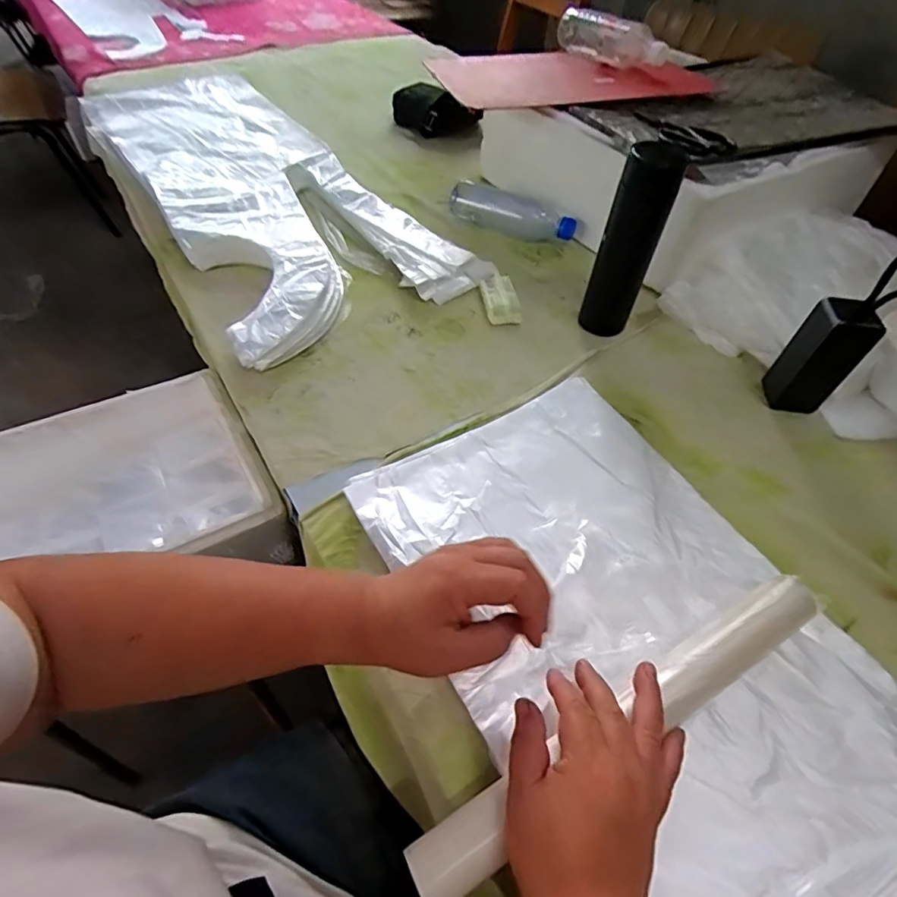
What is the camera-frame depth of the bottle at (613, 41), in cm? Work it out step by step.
Edge pixels: (558, 25), (668, 56)
Physical span parallel to the image plane ≈ 20.6 cm
Span in the image = √((668 − 558)² + (56 − 25)²) = 114 px
Focal length ≈ 520 px
Distance = focal length × physical span ÷ span in the image = 520 × 20.6 ÷ 114 = 94.0 cm
